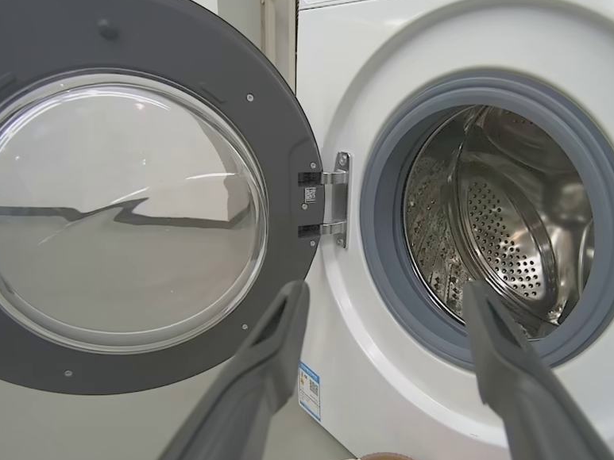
depth check: the point at (529, 7) vs the point at (170, 275), which is farther
=> the point at (170, 275)
How much distance separates the camera from the point at (185, 128) (inches)?
=> around 17.1 inches
Of the point at (72, 276) and the point at (105, 411), which lies nearer to the camera?
=> the point at (72, 276)
Is the point at (210, 220) set back farther from the camera than the point at (96, 155)? (Y/N)
=> Y
